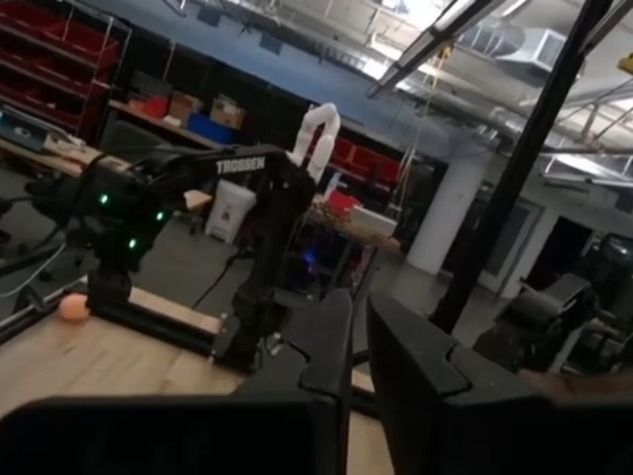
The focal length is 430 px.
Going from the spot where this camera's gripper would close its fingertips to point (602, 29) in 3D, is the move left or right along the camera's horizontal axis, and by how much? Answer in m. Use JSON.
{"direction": "right", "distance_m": 0.488}

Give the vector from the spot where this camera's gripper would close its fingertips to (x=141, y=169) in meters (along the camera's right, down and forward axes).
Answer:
(-0.260, -0.117, 0.499)

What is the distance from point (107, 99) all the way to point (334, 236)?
9.237ft

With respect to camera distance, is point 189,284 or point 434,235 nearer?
point 189,284

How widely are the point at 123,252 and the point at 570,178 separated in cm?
550.3

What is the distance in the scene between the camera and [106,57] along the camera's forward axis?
4264 mm

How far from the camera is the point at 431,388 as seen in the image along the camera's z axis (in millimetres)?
62

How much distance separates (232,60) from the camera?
4.88m

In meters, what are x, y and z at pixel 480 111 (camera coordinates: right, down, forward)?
(1.870, -1.435, 4.844)

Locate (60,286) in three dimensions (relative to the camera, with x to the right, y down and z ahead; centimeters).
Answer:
(-153.9, 29.7, 255.4)

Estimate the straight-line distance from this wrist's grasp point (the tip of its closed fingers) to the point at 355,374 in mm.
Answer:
1000

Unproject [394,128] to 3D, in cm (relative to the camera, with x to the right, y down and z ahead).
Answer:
(95.9, -133.0, 522.8)

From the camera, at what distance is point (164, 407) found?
0.04 meters

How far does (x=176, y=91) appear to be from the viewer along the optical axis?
4.68 metres

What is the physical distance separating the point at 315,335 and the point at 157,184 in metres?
0.56

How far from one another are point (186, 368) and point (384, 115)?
4813 millimetres

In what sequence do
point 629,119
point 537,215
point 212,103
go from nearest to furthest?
point 629,119 < point 212,103 < point 537,215

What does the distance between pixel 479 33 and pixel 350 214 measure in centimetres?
199.8

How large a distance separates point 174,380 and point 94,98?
14.134 feet

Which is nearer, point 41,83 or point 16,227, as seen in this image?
point 16,227

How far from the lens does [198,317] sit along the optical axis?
100.2cm

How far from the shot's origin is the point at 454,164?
17.991 ft

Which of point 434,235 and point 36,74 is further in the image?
point 434,235

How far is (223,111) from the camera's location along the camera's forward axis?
4.67 meters

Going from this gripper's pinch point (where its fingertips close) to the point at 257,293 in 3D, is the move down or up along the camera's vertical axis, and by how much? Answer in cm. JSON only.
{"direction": "down", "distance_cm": 9.0}

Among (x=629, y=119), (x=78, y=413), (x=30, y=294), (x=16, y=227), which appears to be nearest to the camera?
(x=78, y=413)

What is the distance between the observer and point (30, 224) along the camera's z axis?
3148 millimetres
